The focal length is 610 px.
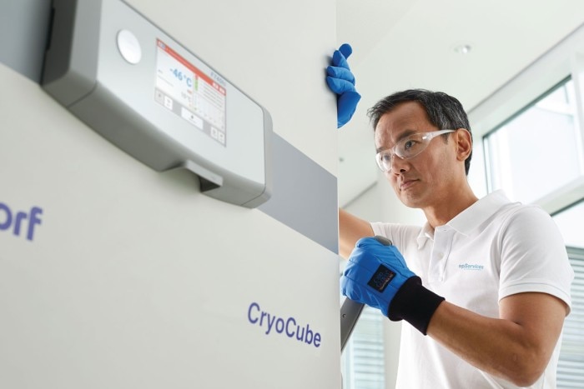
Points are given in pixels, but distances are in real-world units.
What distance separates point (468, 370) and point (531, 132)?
3048 millimetres

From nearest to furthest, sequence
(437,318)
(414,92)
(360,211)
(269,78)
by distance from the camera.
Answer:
(269,78), (437,318), (414,92), (360,211)

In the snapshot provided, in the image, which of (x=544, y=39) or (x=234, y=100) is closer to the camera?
(x=234, y=100)

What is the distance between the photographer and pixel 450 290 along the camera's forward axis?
5.13 feet

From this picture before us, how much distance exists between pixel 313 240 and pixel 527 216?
0.65m

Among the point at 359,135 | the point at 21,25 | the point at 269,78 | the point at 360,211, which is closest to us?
the point at 21,25

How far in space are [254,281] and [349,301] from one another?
1.75 ft

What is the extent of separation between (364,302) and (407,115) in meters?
0.63

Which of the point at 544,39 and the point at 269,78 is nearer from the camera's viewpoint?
the point at 269,78

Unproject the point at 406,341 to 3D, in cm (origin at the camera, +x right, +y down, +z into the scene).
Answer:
(32, 41, 170)

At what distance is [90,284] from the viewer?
2.20 feet

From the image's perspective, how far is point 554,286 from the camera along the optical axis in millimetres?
1369

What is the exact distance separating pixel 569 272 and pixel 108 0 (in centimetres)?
121

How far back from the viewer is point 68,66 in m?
0.64

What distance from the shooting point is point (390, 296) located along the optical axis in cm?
134

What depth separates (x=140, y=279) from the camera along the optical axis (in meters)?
0.73

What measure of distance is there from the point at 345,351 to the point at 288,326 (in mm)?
4678

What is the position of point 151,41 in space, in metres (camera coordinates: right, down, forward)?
(-0.17, -0.19, 0.76)

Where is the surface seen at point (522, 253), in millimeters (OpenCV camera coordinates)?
(530, 136, 1411)

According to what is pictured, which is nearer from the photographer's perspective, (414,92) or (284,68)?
(284,68)

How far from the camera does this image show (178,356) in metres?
0.77

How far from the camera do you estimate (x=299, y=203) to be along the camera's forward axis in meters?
1.10

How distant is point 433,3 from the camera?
3.41 metres
